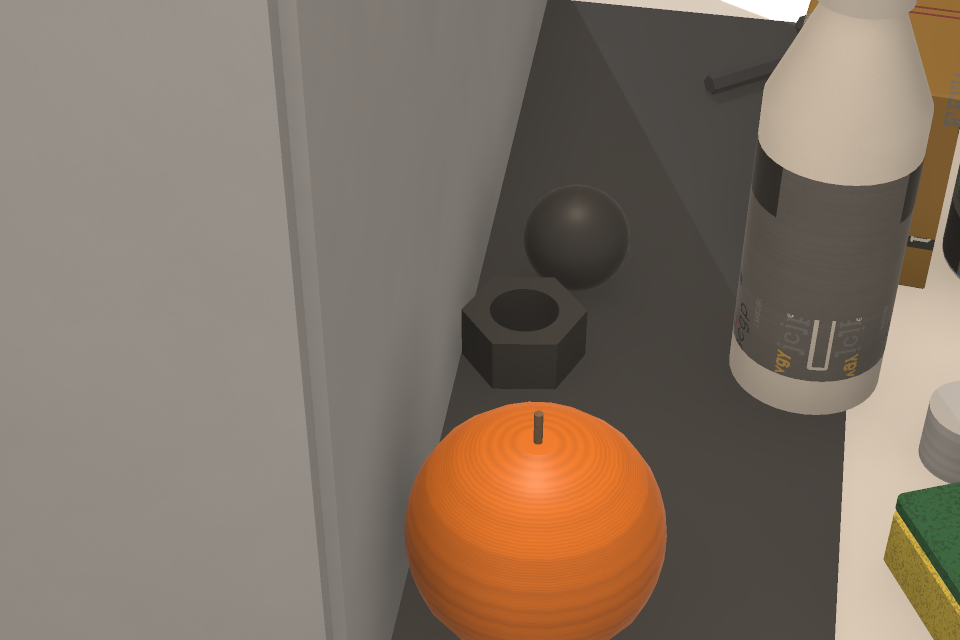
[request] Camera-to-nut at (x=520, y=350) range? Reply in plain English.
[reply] That's 0.535 metres.
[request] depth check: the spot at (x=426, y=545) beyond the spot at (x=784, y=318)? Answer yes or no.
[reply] no
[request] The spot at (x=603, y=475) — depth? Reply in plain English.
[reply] Around 0.419 metres.
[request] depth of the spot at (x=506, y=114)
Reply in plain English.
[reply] I'd estimate 0.641 metres.
